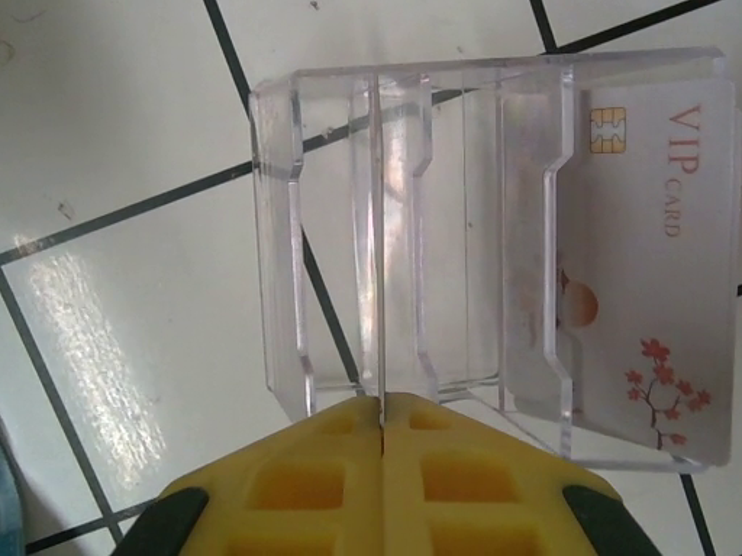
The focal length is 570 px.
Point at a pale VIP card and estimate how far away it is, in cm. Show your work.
Location: (649, 183)
Opposite edges: (644, 443), (651, 84)
Span in pixels = sqrt((651 - 644)**2 + (443 - 84)**2) = 359 px
Actual span ~ 9.1 cm
Depth = focal length * actual span / span in pixels = 570 * 9.1 / 359 = 14.4 cm
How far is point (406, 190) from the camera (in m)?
0.191
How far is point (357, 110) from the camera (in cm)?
18.9
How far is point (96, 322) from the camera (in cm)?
19.4
